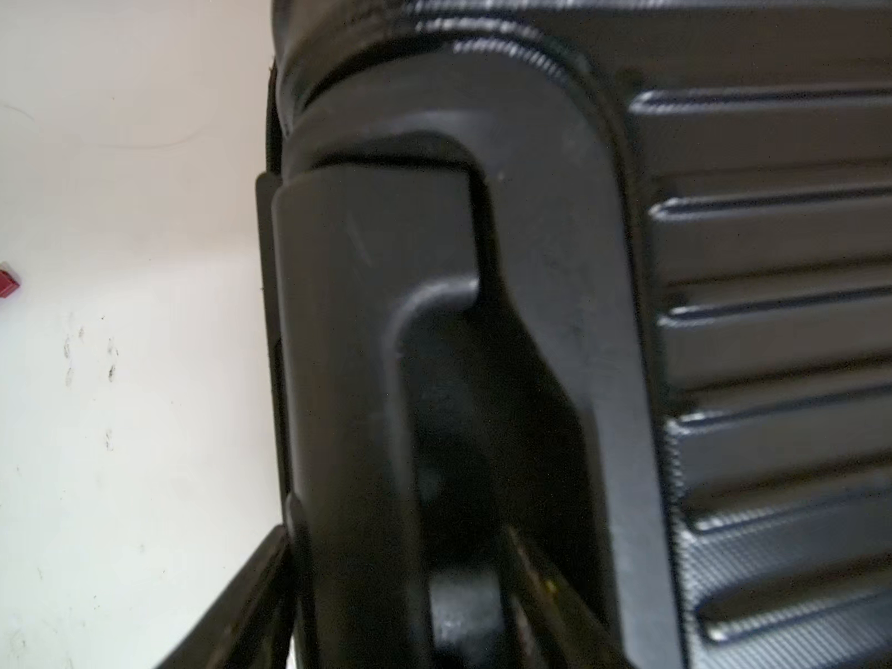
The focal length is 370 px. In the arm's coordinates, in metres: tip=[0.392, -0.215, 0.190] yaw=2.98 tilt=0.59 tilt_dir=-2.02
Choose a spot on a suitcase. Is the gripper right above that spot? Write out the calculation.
Suitcase: pixel (599, 224)
Where the gripper would land: (353, 433)
Offset right in the image ~ 0.037 m
Offset up in the image ~ 0.070 m
Image right, in the arm's axes = (cos(yaw), sin(yaw)) = (cos(2.98), sin(2.98)) = (-0.987, 0.161)
Image up, in the arm's axes = (-sin(yaw), cos(yaw)) = (-0.161, -0.987)
Move = offset right * image right + offset up * image up = 0.037 * (-0.987, 0.161) + 0.070 * (-0.161, -0.987) = (-0.048, -0.063) m
New position = tip + move = (0.392, -0.215) + (-0.048, -0.063) = (0.344, -0.278) m
Length of the move = sqrt((-0.048)**2 + (-0.063)**2) = 0.079 m
Lined up (within 0.02 m)? 0.079 >= 0.02, so no
